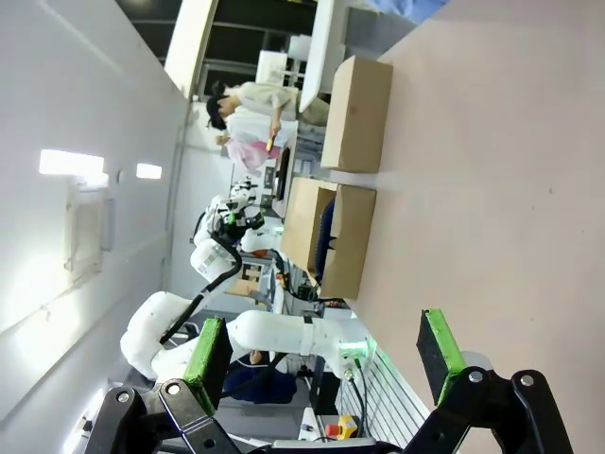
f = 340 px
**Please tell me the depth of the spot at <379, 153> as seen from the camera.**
About 0.69 metres from the camera.

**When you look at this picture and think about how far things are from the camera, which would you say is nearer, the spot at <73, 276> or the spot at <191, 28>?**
The spot at <73, 276> is closer to the camera.

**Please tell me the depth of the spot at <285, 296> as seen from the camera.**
2.59 metres from the camera.

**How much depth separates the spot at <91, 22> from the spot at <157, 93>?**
It's 2.14 metres deeper.

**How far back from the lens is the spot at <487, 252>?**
About 0.34 metres from the camera.

